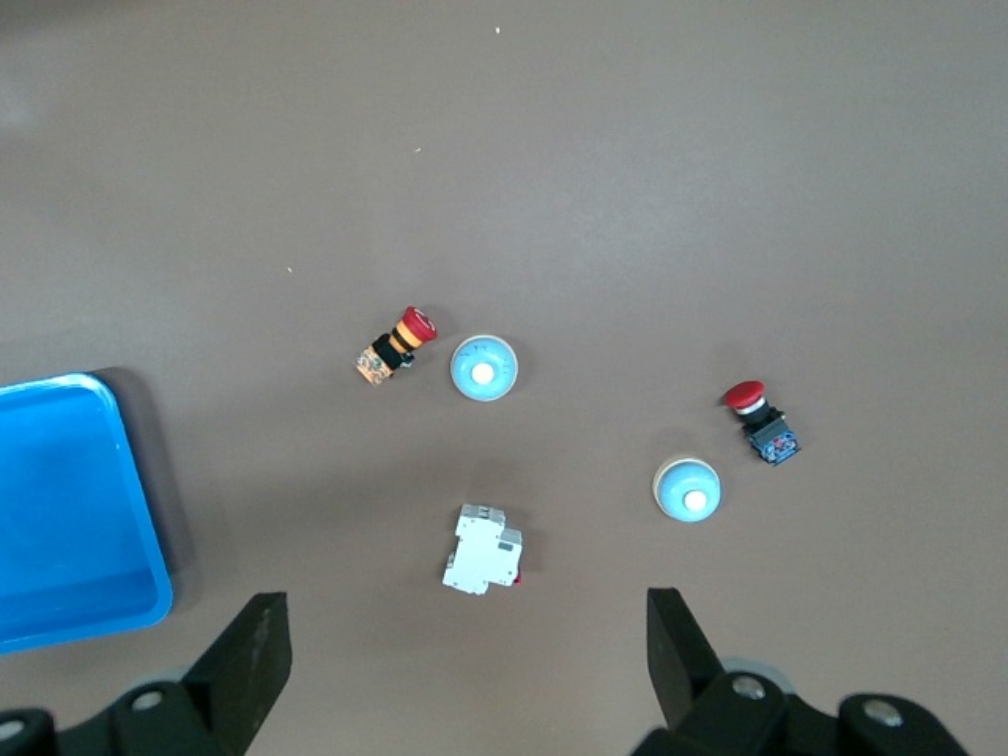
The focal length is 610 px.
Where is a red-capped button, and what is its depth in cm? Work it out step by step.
Location: (744, 394)
Opposite edges: (727, 404), (763, 385)
Size in pixels = √((763 − 727)² + (404 − 385)²) = 41 px
Physical size ≈ 3.6 cm
Depth = focal length × physical size / size in pixels = 610 × 3.6 / 41 = 53.6 cm
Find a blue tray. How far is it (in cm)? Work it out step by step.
Location: (82, 563)
Opposite edges: (44, 380), (88, 636)
Size in pixels = √((88 − 44)² + (636 − 380)²) = 260 px
Physical size ≈ 26.5 cm
Depth = focal length × physical size / size in pixels = 610 × 26.5 / 260 = 62.2 cm
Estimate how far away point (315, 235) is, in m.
0.579
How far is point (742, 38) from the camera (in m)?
0.544
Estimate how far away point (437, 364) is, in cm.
59.5
